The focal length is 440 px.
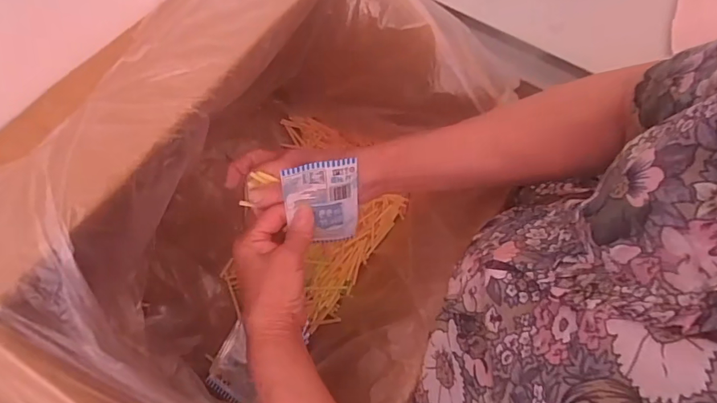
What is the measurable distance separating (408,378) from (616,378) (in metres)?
0.170

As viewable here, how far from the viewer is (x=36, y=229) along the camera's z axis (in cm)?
24.0

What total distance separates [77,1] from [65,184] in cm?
36.1

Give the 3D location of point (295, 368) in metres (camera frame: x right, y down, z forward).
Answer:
(-0.047, 0.121, 0.320)

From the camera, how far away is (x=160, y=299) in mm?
479

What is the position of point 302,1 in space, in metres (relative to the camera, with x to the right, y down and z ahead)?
(-0.047, -0.166, 0.365)

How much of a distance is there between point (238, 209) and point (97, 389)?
33.6 centimetres

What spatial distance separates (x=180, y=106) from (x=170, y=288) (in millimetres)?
265

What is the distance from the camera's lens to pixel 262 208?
394 mm

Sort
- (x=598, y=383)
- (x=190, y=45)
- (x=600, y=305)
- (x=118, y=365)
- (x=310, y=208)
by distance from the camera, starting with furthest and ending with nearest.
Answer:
(x=310, y=208)
(x=190, y=45)
(x=118, y=365)
(x=600, y=305)
(x=598, y=383)

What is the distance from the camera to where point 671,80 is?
30.8 cm

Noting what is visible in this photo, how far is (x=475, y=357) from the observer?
0.993ft

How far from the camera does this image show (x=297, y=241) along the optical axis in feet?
1.233

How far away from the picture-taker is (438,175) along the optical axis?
0.395 m

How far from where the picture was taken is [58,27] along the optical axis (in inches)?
19.40

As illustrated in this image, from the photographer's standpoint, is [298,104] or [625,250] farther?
[298,104]

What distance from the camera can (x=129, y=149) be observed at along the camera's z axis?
10.76 inches

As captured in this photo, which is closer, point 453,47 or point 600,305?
point 600,305

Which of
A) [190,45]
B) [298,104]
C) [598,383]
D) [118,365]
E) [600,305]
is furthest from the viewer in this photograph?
[298,104]

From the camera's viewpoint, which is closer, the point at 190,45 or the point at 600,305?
the point at 600,305

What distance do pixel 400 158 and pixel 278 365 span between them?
0.198 meters

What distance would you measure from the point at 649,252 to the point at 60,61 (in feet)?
1.999

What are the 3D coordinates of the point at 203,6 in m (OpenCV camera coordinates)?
(-0.132, -0.165, 0.365)
